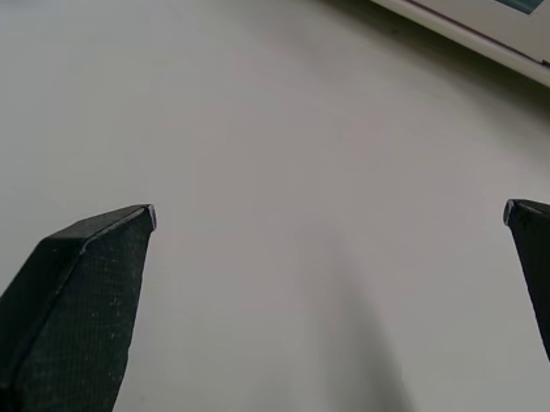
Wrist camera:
1. If I'm looking through this camera, how far away is the spot at pixel column 376, row 383, in centimeters?
Roughly 14.0 cm.
2. Estimate the camera's range to the spot at pixel column 330, row 92. Answer in centimeters.
Roughly 27.0 cm.
3. Work out how far the spot at pixel column 438, row 22 is from the camera's viewpoint. Answer in centimeters.
Roughly 28.9 cm.
